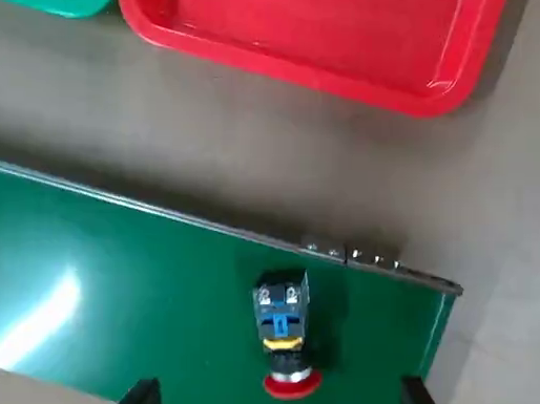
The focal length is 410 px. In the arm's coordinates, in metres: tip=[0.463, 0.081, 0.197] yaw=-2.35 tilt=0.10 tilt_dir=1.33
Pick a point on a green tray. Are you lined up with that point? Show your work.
Green tray: at (100, 290)
Where the gripper would land: (305, 300)
Offset right in the picture ≈ -0.149 m
Offset up in the picture ≈ -0.003 m
Picture right, in the arm's axes = (cos(yaw), sin(yaw)) = (cos(-2.35), sin(-2.35)) = (-0.703, -0.711)
Picture up, in the arm's axes = (-sin(yaw), cos(yaw)) = (0.711, -0.703)
Move = offset right * picture right + offset up * picture up = -0.149 * (-0.703, -0.711) + (-0.003) * (0.711, -0.703) = (0.103, 0.108) m
New position = tip + move = (0.463, 0.081) + (0.103, 0.108) = (0.566, 0.189) m
Length of the move = sqrt(0.103^2 + 0.108^2) = 0.149 m
Lined up (within 0.02 m)? 0.149 >= 0.02, so no
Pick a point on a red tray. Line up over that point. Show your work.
Red tray: at (403, 48)
Where the gripper would land: (305, 300)
Offset right in the picture ≈ 0.068 m
Offset up in the picture ≈ 0.170 m
Picture right, in the arm's axes = (cos(yaw), sin(yaw)) = (cos(-2.35), sin(-2.35)) = (-0.703, -0.711)
Picture up, in the arm's axes = (-sin(yaw), cos(yaw)) = (0.711, -0.703)
Move = offset right * picture right + offset up * picture up = 0.068 * (-0.703, -0.711) + 0.170 * (0.711, -0.703) = (0.073, -0.168) m
New position = tip + move = (0.463, 0.081) + (0.073, -0.168) = (0.536, -0.087) m
Length of the move = sqrt(0.073^2 + (-0.168)^2) = 0.183 m
Lined up before moving (within 0.02 m)? 0.183 >= 0.02, so no
